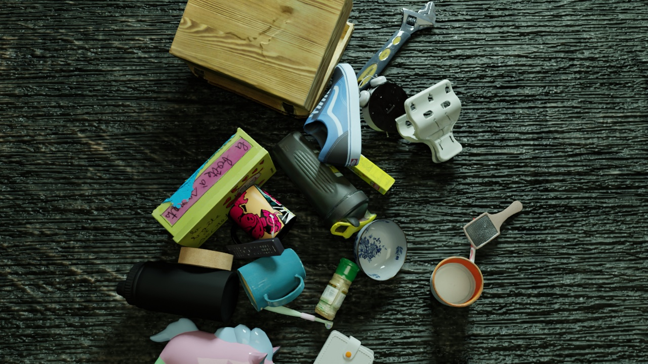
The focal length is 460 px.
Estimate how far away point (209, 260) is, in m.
0.820
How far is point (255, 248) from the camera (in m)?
0.825
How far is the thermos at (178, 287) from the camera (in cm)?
81.6
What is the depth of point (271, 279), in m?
0.779
